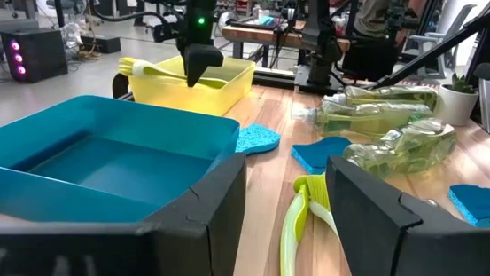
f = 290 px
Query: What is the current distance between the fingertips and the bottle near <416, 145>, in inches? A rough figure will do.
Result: About 14in.
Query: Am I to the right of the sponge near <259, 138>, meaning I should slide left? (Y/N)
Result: Y.
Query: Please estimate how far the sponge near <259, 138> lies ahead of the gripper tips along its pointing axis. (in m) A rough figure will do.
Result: About 0.32m.
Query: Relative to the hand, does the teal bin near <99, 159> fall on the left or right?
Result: Left.
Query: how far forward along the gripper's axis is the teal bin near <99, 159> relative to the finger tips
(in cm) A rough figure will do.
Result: About 26cm.
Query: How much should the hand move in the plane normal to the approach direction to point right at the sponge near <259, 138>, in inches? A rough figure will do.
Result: 1in left; 5in down.
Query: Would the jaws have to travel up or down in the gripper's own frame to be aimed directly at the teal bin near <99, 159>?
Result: Down.
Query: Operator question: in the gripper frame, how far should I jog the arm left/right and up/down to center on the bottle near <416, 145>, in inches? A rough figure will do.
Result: 8in right; 5in down.
